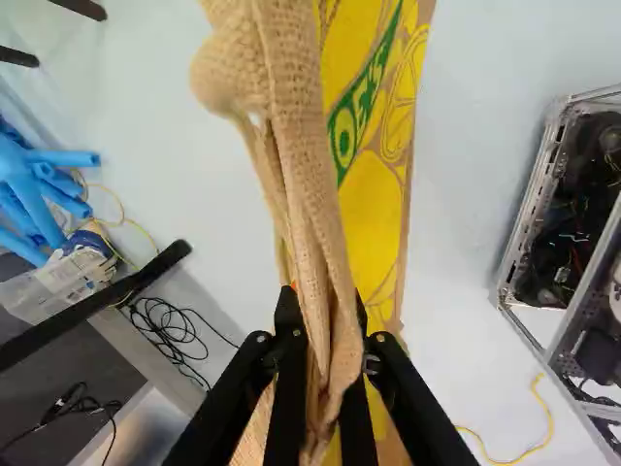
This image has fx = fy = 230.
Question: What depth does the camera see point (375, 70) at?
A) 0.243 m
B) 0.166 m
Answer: B) 0.166 m

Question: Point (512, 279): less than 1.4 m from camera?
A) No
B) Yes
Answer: B) Yes

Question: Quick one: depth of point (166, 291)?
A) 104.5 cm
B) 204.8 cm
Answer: A) 104.5 cm

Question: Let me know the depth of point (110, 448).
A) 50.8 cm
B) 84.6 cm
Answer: B) 84.6 cm

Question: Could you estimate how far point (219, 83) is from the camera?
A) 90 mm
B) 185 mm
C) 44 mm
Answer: A) 90 mm

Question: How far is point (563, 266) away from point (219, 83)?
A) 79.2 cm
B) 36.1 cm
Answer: A) 79.2 cm

